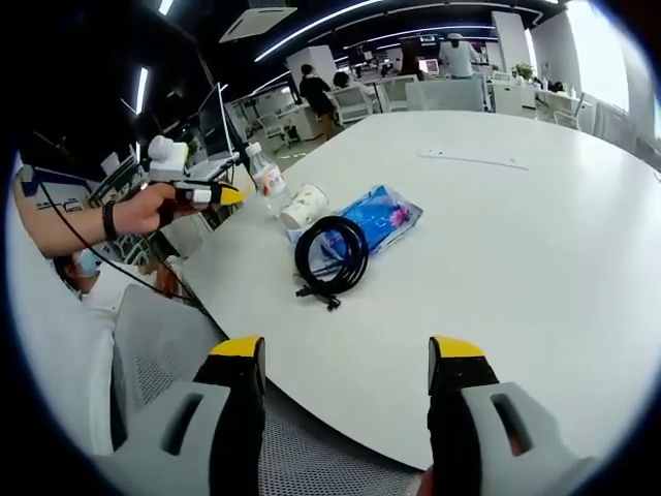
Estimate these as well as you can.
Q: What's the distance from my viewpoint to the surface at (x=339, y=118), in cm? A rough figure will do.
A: 278 cm
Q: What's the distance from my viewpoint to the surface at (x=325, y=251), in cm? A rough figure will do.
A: 34 cm
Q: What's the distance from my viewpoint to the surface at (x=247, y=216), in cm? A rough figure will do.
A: 57 cm
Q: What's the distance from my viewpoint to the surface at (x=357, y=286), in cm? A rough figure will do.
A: 29 cm
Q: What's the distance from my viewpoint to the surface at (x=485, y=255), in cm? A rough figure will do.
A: 25 cm
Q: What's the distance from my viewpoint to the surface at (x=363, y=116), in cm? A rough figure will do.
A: 260 cm
